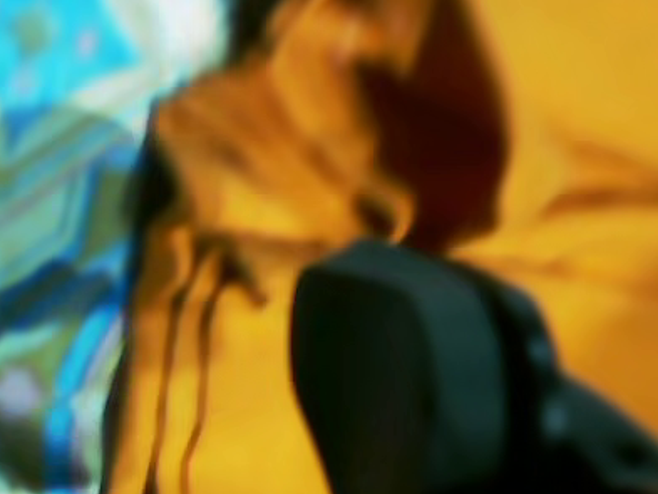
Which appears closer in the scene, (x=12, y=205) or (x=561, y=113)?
(x=12, y=205)

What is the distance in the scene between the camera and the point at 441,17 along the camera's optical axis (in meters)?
0.189

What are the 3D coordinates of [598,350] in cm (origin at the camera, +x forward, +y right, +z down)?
(22.0, 6.0, 2.5)

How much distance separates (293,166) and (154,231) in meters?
0.031

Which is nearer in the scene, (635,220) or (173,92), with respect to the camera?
(173,92)

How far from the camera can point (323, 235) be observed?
0.598ft

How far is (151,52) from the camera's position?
0.175 meters

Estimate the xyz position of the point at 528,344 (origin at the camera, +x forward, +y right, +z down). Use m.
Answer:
(0.087, 0.018, 0.009)

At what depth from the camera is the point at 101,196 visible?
172 millimetres

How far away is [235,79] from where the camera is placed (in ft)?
0.601

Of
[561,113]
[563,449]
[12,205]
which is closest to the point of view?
[563,449]

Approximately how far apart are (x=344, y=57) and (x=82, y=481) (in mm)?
99

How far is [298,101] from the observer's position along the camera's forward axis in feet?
0.616

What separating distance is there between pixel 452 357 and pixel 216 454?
10.6 centimetres

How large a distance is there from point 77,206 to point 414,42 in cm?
7.2

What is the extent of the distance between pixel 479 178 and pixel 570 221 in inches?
1.16

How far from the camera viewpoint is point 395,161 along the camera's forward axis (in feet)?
0.605

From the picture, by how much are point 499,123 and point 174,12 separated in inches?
2.56

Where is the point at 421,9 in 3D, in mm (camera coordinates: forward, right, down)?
(190, 16, -45)

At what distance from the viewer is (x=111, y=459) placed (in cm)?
17.4

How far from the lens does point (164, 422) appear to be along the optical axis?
0.173 metres

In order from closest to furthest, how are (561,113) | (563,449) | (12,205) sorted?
(563,449) → (12,205) → (561,113)

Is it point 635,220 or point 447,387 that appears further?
point 635,220
